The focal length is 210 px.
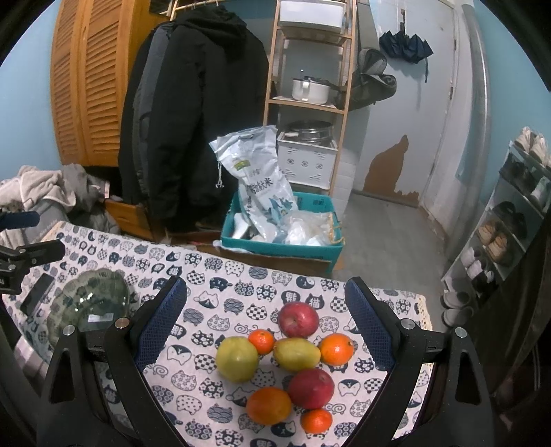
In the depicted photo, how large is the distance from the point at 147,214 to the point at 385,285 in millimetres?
1210

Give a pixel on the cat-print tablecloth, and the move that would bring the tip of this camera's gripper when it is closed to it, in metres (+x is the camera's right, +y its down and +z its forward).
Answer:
[241, 285], offset (-0.054, 0.097, 0.307)

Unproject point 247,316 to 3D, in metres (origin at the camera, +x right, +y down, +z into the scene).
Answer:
(-0.038, 0.186, 0.391)

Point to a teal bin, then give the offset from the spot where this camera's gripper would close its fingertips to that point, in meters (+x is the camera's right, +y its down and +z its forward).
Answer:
(286, 237), offset (0.057, 0.007, 0.490)

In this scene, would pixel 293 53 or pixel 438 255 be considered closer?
pixel 293 53

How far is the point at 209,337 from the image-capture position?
33.7cm

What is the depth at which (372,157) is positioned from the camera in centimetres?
144.6

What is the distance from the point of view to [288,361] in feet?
0.937

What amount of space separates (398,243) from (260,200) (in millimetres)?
1037

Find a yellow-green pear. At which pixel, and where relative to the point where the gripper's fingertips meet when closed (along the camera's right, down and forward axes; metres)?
(296, 353), offset (0.047, 0.170, 0.158)

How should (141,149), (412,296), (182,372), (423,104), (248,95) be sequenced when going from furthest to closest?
(423,104)
(248,95)
(141,149)
(412,296)
(182,372)

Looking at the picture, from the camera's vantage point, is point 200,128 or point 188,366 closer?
point 188,366

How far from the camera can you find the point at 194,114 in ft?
1.822

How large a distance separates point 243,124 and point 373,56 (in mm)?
594

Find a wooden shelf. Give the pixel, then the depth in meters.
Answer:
(307, 105), 0.672 meters

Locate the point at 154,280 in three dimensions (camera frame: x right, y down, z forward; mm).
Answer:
(-247, 128, 414)

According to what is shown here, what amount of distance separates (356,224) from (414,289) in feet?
1.883

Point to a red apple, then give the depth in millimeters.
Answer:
(298, 319), 333 millimeters

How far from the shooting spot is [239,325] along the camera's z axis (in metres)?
0.374

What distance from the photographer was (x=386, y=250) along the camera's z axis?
3.640 feet

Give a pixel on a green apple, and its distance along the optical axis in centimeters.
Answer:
[237,359], 27.1 centimeters

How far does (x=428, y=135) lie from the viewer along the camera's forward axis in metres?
1.195

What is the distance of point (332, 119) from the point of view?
0.906 m
